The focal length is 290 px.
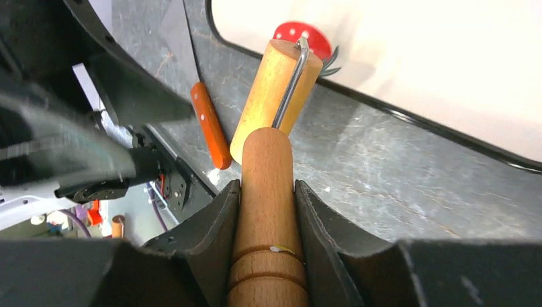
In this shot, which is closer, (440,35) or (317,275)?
(317,275)

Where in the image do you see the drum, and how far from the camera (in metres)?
(275, 91), 0.193 metres

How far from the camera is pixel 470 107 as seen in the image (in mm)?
178

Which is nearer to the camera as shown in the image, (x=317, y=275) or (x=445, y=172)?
(x=317, y=275)

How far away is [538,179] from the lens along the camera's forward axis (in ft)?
0.539

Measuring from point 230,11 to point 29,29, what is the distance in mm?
181

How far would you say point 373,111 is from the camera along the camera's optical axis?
0.225 meters

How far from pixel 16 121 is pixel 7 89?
0.019 meters

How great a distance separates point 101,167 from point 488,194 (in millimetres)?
232

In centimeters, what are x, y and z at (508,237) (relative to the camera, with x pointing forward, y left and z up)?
(18.0, -14.9, -5.3)

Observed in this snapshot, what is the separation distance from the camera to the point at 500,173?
0.579 feet

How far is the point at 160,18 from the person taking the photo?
42.2 cm

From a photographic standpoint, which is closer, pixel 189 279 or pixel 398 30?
pixel 189 279

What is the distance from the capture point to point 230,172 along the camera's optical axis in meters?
0.377

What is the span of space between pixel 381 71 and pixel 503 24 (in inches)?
2.84

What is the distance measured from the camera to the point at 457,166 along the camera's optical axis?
0.192 m

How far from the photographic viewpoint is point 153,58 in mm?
462

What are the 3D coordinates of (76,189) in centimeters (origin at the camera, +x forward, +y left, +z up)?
(38.4, 25.9, -4.8)
